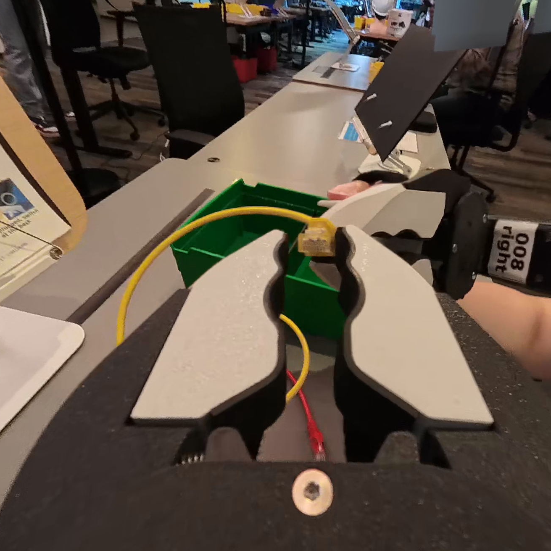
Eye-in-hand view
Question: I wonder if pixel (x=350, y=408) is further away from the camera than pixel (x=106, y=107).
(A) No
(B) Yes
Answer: (A) No

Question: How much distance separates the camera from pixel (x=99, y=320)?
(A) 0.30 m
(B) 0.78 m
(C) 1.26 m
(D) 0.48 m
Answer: (D) 0.48 m

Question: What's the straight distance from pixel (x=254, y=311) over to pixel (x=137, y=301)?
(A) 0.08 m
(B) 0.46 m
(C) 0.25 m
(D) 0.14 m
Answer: (B) 0.46 m

